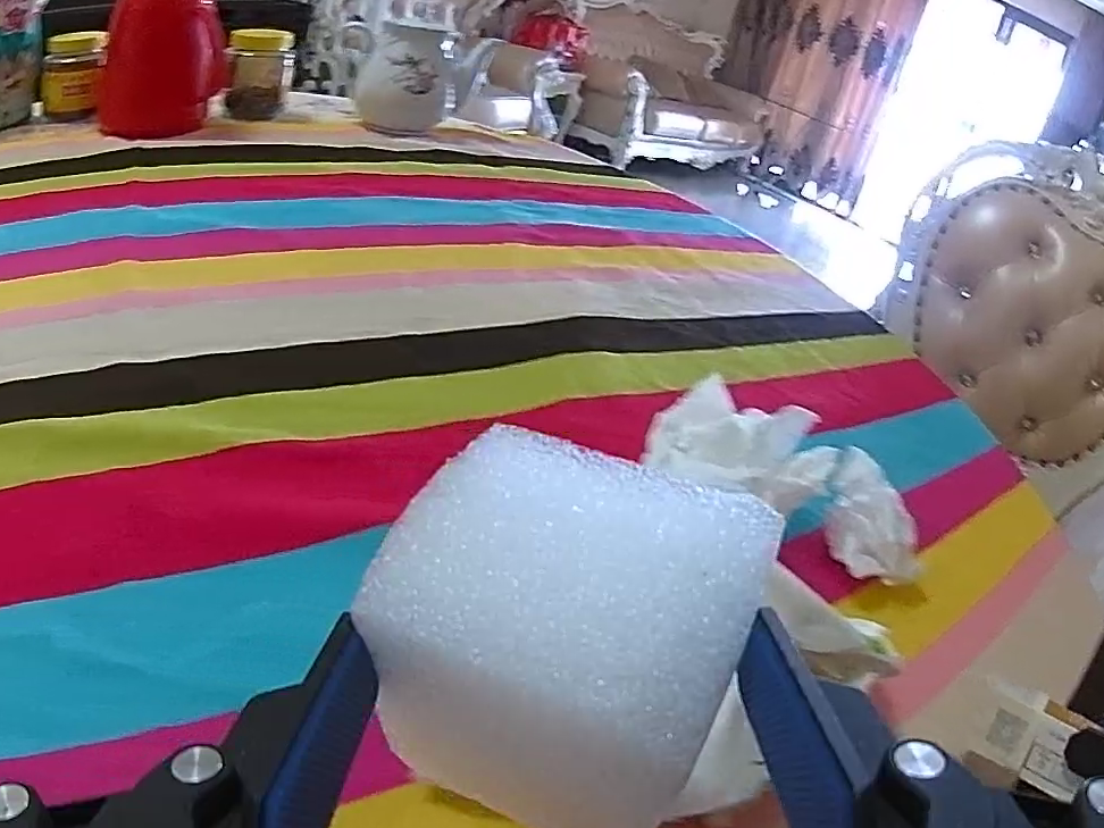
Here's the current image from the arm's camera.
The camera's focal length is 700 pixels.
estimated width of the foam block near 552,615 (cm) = 6.1
